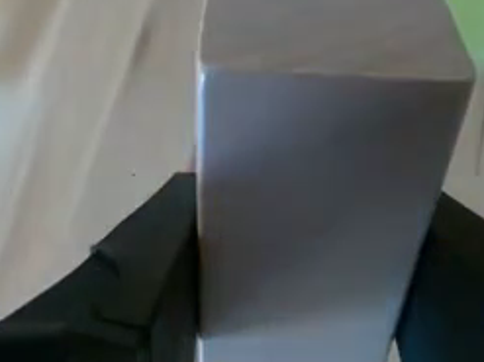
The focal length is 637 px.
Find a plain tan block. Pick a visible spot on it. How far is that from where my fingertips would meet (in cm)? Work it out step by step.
Where the fingertips would meet: pixel (293, 206), depth ≈ 11.0 cm
Plain tan block: pixel (326, 179), depth ≈ 7.5 cm
Forward = object depth - fingertip depth = 7.5 - 11.0 = -3.5 cm
Right of the fingertips ≈ 0.1 cm
Down from the fingertips ≈ -0.9 cm
Straight-line distance = √(forward² + right² + down²) = √((-3.5)² + 0.1² + (-0.9)²) = 3.6 cm
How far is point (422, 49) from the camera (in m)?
0.07
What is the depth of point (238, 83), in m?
0.07
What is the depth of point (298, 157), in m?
0.07
